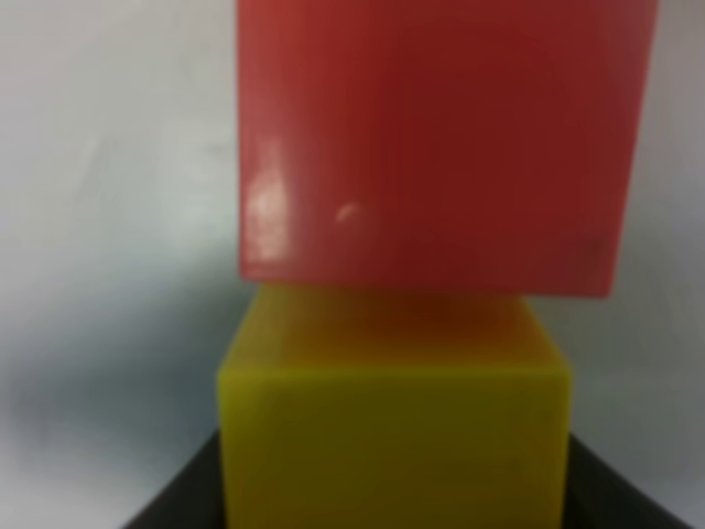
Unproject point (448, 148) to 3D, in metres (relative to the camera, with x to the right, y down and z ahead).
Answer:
(0.010, -0.013, 0.069)

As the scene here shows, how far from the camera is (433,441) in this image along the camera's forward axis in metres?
0.08

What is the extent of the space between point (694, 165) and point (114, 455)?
103 mm

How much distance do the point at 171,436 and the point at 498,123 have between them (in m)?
0.09

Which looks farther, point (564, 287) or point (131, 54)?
point (131, 54)

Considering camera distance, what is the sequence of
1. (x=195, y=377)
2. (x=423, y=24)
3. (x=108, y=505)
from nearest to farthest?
(x=423, y=24)
(x=108, y=505)
(x=195, y=377)

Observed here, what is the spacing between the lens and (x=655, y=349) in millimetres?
118

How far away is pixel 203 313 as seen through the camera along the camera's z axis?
11.9cm

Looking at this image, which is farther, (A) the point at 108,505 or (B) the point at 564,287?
(A) the point at 108,505

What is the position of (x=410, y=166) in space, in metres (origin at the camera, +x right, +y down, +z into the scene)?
(0.006, -0.011, 0.070)

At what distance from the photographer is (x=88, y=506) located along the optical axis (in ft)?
0.31

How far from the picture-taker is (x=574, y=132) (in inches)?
2.71

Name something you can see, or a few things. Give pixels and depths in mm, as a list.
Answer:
- loose red block [441,144]: 69 mm
- yellow block [396,431]: 80 mm

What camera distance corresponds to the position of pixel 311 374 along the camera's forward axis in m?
0.08

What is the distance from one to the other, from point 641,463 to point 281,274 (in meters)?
0.07

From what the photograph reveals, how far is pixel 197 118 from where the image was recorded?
111 millimetres

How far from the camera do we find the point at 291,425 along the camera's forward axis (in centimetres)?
8.0
